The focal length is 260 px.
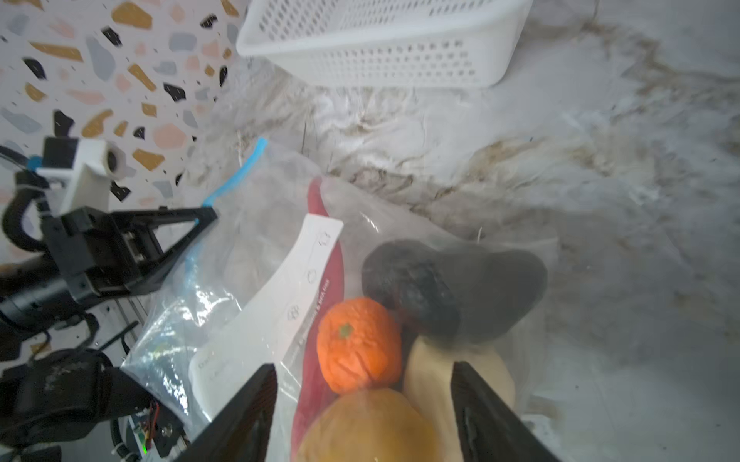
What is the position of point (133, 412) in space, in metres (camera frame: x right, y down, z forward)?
(-0.325, 0.244, 0.365)

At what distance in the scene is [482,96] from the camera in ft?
0.841

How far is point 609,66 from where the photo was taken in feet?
0.676

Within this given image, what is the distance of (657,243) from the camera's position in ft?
0.544

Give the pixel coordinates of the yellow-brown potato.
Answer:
(367, 423)

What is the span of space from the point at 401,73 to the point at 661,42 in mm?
198

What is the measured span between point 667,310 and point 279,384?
24.5cm

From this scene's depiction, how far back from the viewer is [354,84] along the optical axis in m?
0.338

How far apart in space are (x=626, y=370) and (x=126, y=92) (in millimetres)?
805

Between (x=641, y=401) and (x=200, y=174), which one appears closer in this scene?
(x=641, y=401)

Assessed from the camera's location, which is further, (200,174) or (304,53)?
(200,174)

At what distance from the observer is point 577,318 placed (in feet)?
0.576

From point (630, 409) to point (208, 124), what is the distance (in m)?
0.719

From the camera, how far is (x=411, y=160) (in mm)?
277

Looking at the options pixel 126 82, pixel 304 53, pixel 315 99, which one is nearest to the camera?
pixel 304 53

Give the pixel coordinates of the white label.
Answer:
(288, 304)

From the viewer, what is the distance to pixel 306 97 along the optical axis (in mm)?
406

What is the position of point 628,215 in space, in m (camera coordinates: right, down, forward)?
(0.180, -0.008, 0.177)

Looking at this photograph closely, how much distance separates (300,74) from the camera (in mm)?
356
